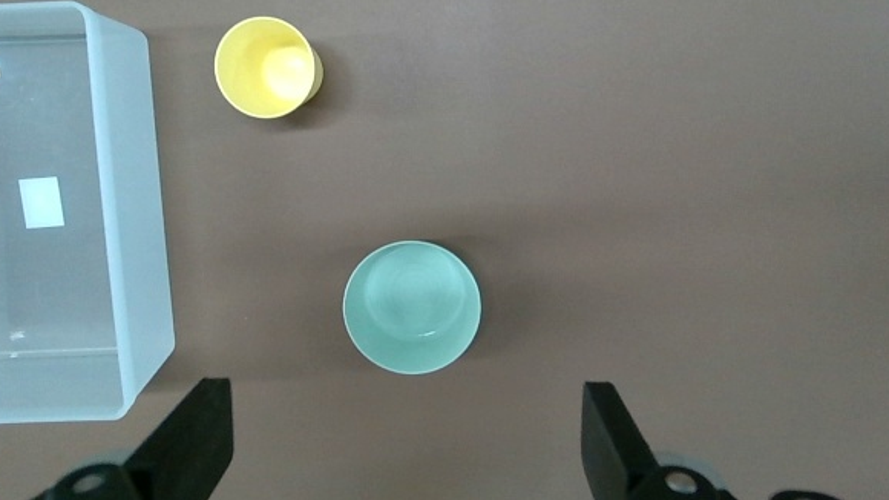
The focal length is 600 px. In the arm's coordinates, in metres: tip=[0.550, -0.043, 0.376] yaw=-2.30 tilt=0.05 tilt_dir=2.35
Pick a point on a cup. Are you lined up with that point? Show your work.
Cup: at (267, 66)
Going straight down, the gripper lands at: (438, 176)
Gap right in the picture ≈ -0.149 m
Gap up in the picture ≈ 0.102 m
Picture right, in the arm's axes = (cos(yaw), sin(yaw)) = (cos(-2.30), sin(-2.30)) = (-0.666, -0.746)
Picture up, in the arm's axes = (-sin(yaw), cos(yaw)) = (0.746, -0.666)
Move = gap right · picture right + gap up · picture up = -0.149 · (-0.666, -0.746) + 0.102 · (0.746, -0.666) = (0.175, 0.043) m
Target = tip + move = (0.550, -0.043) + (0.175, 0.043) = (0.725, 0.000) m
Length of the move = √(0.175² + 0.043²) = 0.180 m
Lined up (within 0.02 m)? 0.180 ≥ 0.02, so no
